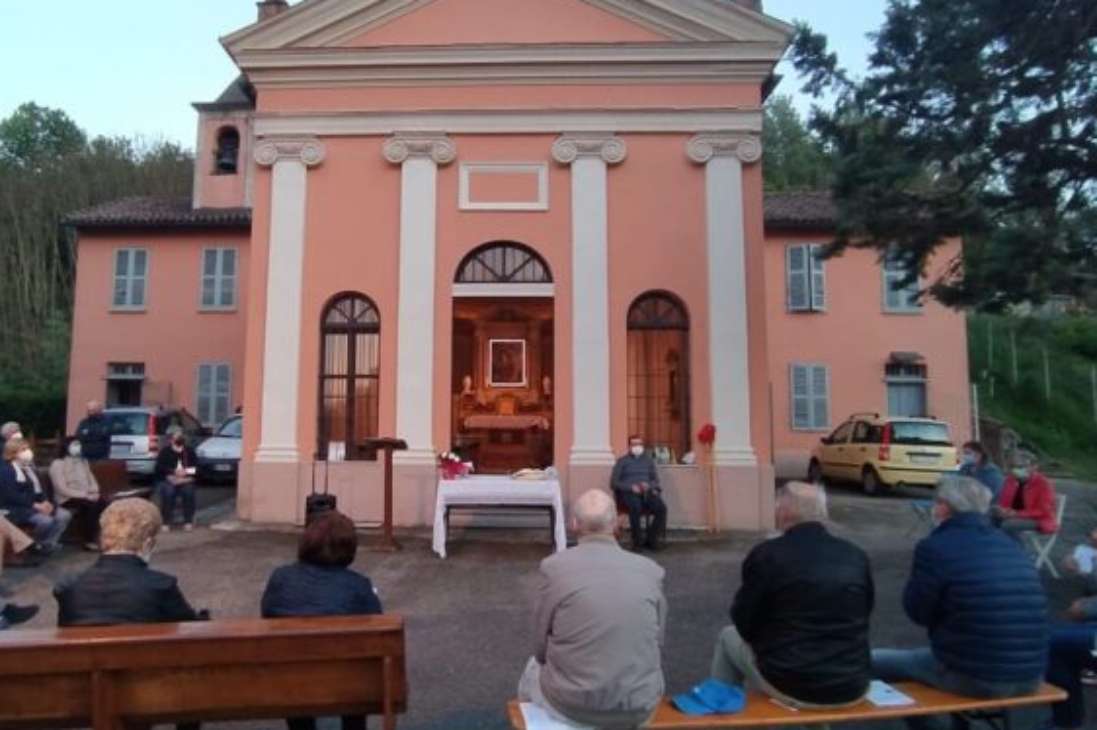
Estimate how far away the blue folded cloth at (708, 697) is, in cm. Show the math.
Edge pixels: (671, 700), (745, 697)
True size: about 32.2 cm
Size in the image = sqrt((745 - 671)^2 + (700 - 697)^2) = 74 px
Focal length: about 780 px
Distance = focal length * true size / size in the image = 780 * 32.2 / 74 = 339.4 cm
